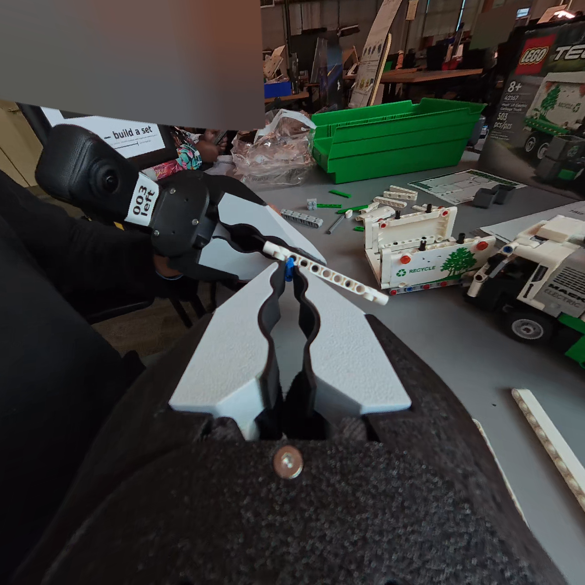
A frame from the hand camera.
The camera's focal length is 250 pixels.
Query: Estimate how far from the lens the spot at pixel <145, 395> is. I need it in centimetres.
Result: 6.6 cm
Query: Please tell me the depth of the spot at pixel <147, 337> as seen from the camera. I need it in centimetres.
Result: 119.4 cm
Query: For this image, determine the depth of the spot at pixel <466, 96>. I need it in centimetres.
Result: 307.0 cm
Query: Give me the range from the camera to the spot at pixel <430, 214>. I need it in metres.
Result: 0.263 m
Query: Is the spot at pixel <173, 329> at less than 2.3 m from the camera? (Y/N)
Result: Y
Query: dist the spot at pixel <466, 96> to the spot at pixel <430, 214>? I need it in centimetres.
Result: 419.2 cm
